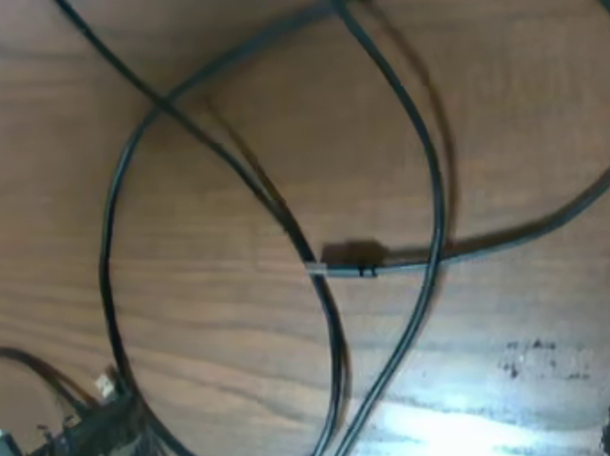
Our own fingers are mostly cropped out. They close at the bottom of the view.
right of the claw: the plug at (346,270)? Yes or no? No
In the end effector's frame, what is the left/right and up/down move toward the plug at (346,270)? 0.4 inches to the left, 2.5 inches down
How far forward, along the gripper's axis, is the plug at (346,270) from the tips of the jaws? 7.1 inches
